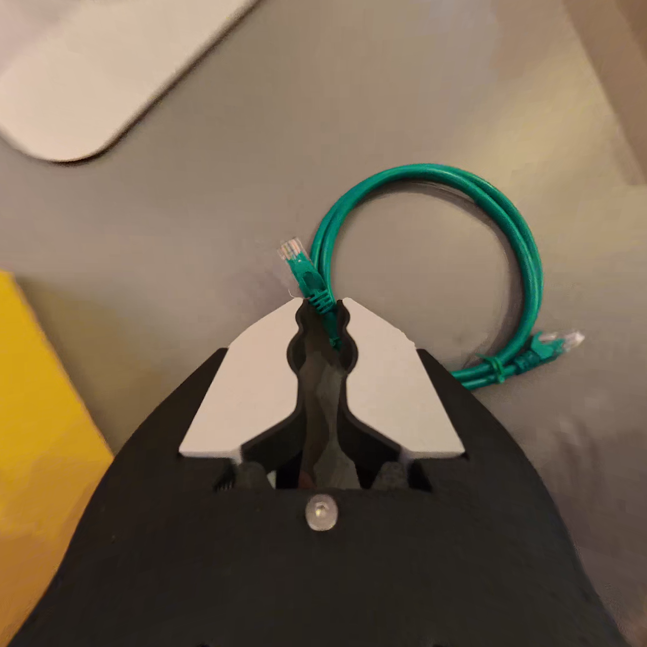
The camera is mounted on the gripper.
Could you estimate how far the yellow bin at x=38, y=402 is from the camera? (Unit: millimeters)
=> around 116 mm
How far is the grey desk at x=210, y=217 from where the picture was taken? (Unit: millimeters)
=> around 148 mm
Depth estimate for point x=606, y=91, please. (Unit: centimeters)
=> around 16.3 cm
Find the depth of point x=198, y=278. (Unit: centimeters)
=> around 14.7 cm
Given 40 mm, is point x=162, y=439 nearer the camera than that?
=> nope
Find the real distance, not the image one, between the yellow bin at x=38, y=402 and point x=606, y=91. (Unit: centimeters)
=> around 34.3 cm
